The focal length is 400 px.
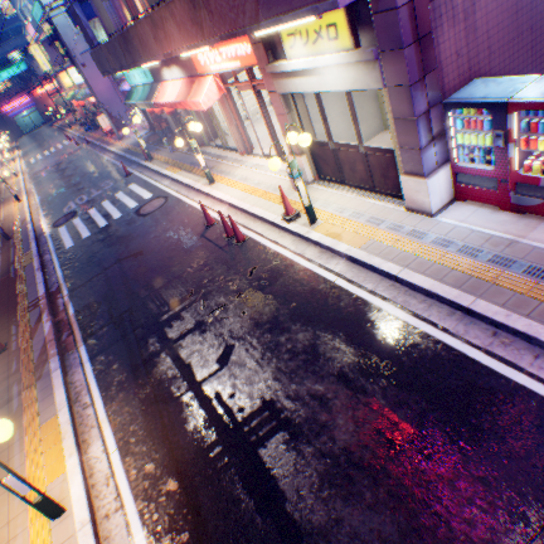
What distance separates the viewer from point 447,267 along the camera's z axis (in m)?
7.15

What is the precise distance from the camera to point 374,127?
481 inches

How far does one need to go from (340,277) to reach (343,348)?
5.97ft

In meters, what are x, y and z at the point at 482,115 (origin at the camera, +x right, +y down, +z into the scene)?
(3.53, -2.65, 7.10)

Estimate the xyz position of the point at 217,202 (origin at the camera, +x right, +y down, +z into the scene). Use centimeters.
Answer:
(-188, -235, 1340)

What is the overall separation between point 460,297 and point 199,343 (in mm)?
4807

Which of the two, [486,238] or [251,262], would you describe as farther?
[251,262]

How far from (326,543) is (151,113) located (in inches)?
821

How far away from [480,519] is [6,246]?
20.3m

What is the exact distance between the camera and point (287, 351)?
718 cm

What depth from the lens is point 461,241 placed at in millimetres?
7534

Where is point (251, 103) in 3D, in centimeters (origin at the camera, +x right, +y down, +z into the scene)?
(-103, -788, 1873)

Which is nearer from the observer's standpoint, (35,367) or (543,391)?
(543,391)

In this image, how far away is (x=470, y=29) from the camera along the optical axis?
24.2 ft

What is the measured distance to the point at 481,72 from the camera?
7900 millimetres

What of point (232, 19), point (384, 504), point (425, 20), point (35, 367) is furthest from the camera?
point (35, 367)

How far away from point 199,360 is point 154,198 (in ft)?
33.4

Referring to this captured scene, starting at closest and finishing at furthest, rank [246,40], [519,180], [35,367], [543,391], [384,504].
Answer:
[384,504], [543,391], [519,180], [35,367], [246,40]

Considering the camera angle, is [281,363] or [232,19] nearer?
[281,363]

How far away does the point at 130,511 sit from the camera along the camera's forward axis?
5798mm

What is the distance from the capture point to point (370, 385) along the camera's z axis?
6114mm

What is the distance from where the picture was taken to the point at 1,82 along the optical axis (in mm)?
63853

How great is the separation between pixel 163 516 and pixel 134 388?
9.05 feet
